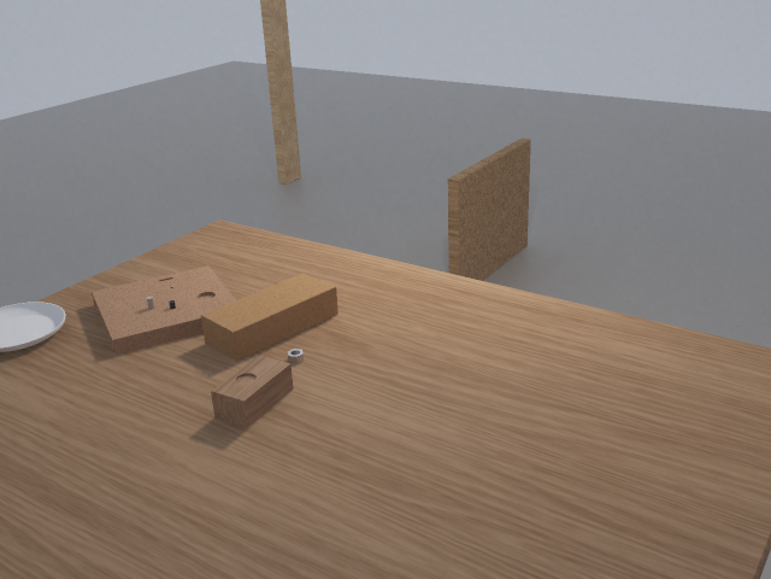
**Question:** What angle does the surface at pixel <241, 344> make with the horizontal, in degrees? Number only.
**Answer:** 90

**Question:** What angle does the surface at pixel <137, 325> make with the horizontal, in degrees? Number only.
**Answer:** 0

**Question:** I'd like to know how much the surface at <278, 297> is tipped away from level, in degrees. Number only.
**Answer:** 0

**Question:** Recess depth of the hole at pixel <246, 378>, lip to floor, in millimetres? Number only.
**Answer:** 3

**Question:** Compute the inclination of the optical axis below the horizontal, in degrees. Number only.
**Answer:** 26

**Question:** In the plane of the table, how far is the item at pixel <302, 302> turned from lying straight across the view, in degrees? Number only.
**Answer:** 45

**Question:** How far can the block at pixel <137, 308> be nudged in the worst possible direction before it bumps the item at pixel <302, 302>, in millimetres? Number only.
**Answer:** 10

